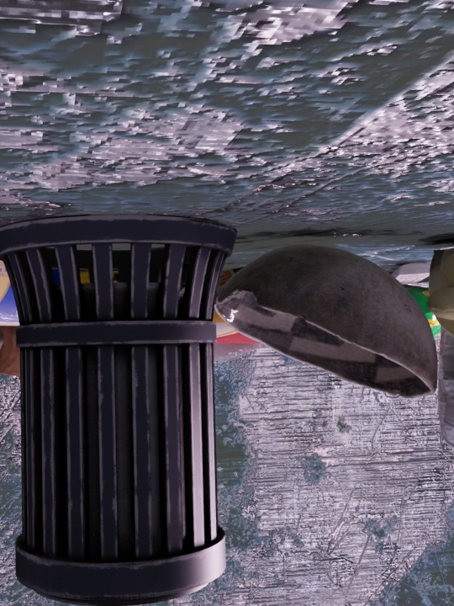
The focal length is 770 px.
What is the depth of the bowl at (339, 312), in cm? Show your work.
Edge pixels: (218, 289), (436, 378)
Physical size ≈ 18.1 cm
Size in pixels = √((436 − 218)² + (378 − 289)²) = 235 px
Depth = focal length × physical size / size in pixels = 770 × 18.1 / 235 = 59.3 cm
